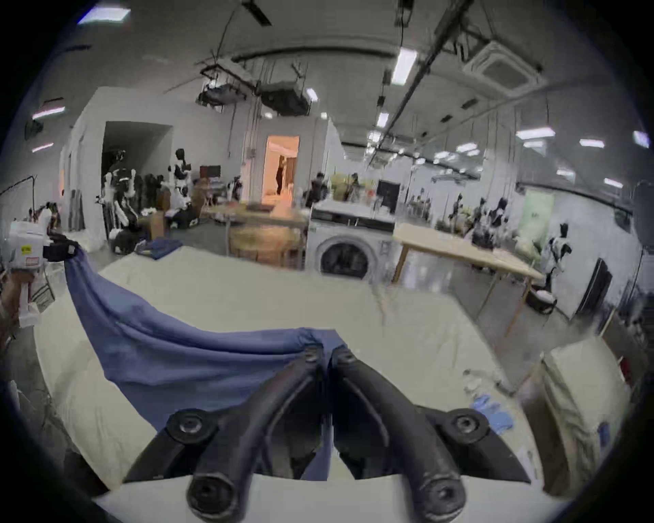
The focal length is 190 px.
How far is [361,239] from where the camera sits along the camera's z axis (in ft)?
4.213

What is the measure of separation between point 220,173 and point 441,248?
5.776m

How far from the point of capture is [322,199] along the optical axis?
2.630m

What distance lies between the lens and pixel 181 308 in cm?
57.4

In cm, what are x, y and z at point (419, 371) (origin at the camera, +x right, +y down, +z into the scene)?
(28.6, 33.7, 49.3)

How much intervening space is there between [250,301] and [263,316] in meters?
0.105

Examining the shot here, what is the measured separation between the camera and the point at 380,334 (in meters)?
0.637

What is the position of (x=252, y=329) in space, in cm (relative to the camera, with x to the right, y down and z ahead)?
(-24.1, 22.0, 57.6)

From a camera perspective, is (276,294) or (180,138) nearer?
(276,294)

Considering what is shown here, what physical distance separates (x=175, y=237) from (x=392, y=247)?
331.8 centimetres

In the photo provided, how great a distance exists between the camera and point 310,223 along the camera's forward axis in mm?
1299

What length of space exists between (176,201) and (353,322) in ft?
13.211

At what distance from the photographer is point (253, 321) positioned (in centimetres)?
60.9

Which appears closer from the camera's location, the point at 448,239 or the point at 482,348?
the point at 482,348

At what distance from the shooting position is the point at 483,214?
3.693 meters

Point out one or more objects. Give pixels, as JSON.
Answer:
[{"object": "gathered cloth", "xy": [198, 358]}]

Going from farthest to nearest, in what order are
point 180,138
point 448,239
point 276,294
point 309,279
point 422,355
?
1. point 180,138
2. point 448,239
3. point 309,279
4. point 276,294
5. point 422,355

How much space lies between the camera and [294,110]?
14.827 ft
